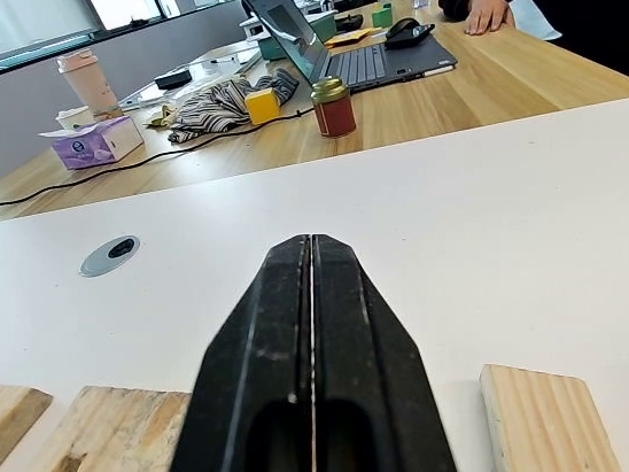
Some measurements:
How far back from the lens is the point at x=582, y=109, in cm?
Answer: 35.2
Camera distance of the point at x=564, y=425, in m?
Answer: 0.131
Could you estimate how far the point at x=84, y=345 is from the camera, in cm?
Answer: 25.7
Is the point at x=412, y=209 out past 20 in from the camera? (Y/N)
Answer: N.
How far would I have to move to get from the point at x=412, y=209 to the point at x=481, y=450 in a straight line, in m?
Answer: 0.184
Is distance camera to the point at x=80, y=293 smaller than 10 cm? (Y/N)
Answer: N.
